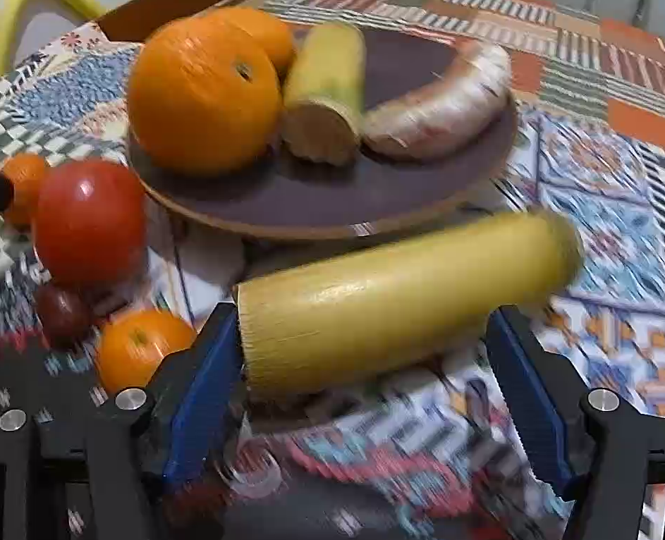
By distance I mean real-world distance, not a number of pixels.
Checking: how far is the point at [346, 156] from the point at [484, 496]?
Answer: Measured in 3D, the distance from the point at [346, 156] to the point at [484, 496] is 5.3 inches.
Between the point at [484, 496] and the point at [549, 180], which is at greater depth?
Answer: Looking at the point at [484, 496] and the point at [549, 180], the one further back is the point at [549, 180].
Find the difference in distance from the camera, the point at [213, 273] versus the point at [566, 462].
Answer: The difference in camera distance, the point at [213, 273] minus the point at [566, 462], is 3.9 inches.
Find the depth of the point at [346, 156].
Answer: As far as I can tell, the point at [346, 156] is 6.8 inches from the camera.
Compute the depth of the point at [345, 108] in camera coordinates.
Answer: The depth of the point at [345, 108] is 6.4 inches.
